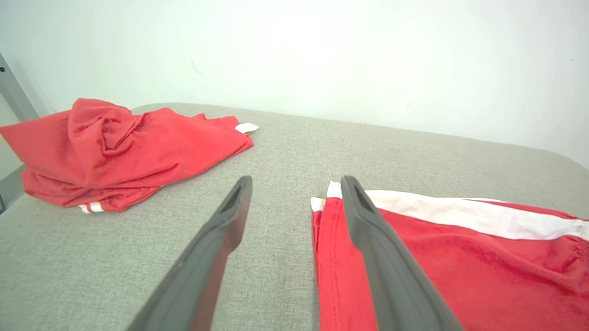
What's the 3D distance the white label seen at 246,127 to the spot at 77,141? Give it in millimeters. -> 200 mm
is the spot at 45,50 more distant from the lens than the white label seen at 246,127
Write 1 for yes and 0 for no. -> 1
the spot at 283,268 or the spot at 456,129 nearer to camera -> the spot at 283,268
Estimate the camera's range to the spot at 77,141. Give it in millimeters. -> 211 mm
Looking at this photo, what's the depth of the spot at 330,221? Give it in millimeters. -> 225 mm
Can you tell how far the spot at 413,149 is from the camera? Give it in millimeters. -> 387 mm
